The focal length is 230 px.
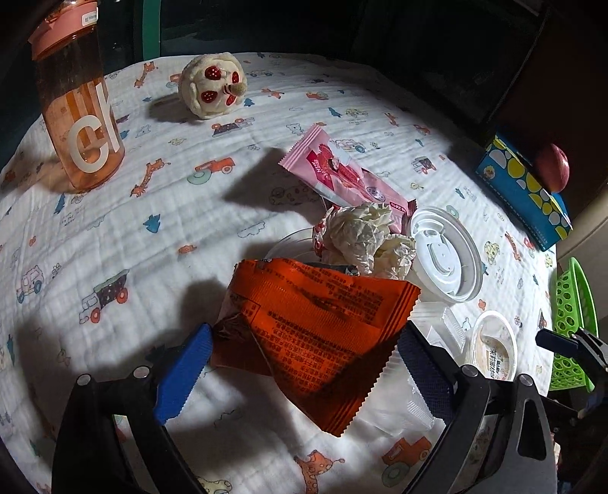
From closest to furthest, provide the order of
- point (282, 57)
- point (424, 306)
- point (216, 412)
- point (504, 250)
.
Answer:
point (216, 412) < point (424, 306) < point (504, 250) < point (282, 57)

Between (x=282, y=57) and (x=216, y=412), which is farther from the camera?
(x=282, y=57)

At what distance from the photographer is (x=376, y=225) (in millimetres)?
117

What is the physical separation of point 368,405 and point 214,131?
0.294 m

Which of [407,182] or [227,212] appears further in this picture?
[407,182]

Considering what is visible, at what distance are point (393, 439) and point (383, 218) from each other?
5.61 inches

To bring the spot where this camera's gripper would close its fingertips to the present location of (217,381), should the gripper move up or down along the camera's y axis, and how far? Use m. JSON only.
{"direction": "down", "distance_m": 0.036}

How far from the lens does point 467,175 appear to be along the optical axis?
30.2 cm

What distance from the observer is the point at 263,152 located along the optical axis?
0.707ft

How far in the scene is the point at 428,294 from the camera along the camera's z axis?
172 mm

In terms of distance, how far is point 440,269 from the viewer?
18.2 cm

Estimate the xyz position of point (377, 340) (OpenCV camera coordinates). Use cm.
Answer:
(3.0, 3.3, 8.7)

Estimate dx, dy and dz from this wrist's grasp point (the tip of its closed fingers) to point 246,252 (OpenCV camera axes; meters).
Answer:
(-0.039, -0.039, 0.028)

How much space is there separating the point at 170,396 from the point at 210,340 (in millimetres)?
45

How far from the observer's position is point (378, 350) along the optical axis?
86 millimetres

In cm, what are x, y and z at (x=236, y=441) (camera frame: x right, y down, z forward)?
(-3.8, 10.4, 9.9)

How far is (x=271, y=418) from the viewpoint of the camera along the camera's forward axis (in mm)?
110

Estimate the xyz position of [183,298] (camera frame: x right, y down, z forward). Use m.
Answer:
(-0.076, 0.026, 0.134)

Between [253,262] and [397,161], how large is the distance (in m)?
0.245

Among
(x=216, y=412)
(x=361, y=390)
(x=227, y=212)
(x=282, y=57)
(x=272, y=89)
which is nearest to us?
(x=361, y=390)

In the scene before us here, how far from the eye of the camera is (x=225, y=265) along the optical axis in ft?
0.495

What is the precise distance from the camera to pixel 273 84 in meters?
0.322

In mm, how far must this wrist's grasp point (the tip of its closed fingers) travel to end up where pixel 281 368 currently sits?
43

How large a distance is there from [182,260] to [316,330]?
4.22 inches

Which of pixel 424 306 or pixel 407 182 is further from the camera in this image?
pixel 407 182

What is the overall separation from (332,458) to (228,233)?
0.548ft

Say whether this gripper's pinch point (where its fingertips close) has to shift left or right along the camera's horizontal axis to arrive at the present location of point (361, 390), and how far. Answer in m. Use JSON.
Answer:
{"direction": "right", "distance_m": 0.024}
